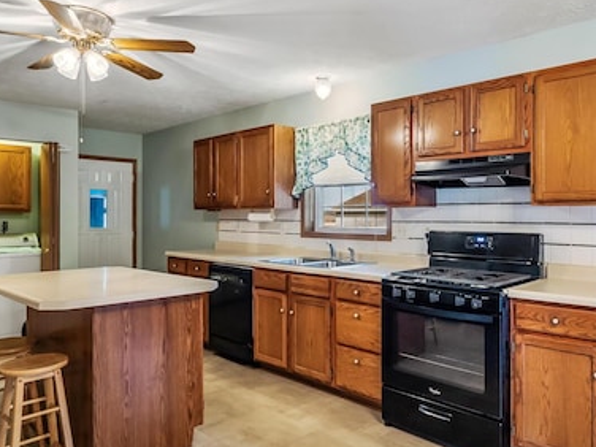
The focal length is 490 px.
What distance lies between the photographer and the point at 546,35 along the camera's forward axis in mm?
2847

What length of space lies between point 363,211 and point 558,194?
170 centimetres

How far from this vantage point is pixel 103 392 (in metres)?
2.35

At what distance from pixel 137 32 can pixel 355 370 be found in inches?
97.0

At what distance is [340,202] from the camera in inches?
167

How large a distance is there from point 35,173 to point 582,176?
5.06m

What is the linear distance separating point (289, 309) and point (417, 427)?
124 centimetres

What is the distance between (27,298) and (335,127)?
259cm

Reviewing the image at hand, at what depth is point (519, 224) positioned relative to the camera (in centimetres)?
303

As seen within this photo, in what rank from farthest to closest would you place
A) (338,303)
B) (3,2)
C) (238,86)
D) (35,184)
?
1. (35,184)
2. (238,86)
3. (338,303)
4. (3,2)

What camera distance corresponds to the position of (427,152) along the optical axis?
10.4 ft

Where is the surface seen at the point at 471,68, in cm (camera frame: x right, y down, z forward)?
(115, -102, 319)

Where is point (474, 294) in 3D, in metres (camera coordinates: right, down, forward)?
(0.91, 0.36, 2.50)

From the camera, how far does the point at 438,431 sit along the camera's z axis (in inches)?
105

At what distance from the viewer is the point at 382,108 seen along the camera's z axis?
3441 millimetres

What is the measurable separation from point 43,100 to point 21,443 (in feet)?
11.1

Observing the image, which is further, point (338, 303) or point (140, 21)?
point (338, 303)

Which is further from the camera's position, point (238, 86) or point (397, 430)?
point (238, 86)

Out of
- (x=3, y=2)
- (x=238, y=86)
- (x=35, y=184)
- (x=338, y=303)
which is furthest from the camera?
(x=35, y=184)

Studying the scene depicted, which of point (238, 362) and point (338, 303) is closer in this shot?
point (338, 303)

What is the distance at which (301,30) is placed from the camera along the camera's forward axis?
2.89 meters

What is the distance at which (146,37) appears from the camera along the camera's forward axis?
9.69 feet

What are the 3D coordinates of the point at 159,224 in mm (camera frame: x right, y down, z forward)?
(-1731, 7, 6266)
